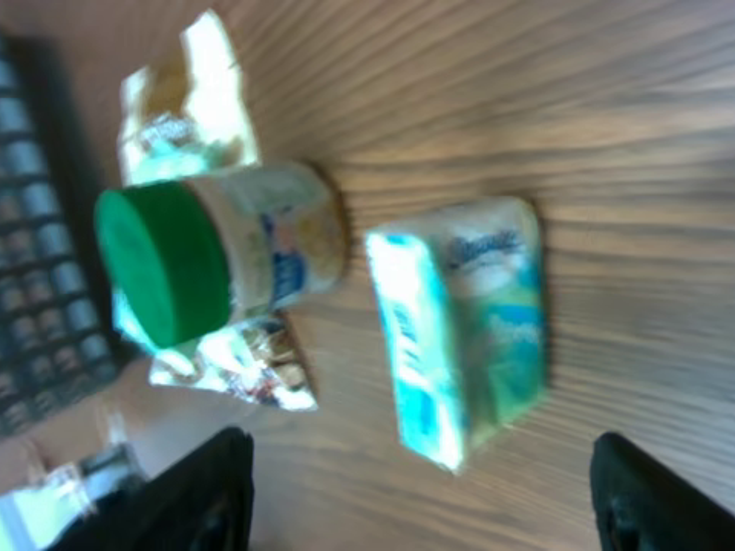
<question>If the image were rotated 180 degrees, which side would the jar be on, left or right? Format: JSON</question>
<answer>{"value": "right"}</answer>
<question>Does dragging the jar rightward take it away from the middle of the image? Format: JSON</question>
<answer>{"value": "no"}</answer>
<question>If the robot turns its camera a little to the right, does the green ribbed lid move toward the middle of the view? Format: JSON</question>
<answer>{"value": "no"}</answer>
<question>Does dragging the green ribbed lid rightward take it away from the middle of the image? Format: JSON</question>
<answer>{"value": "no"}</answer>
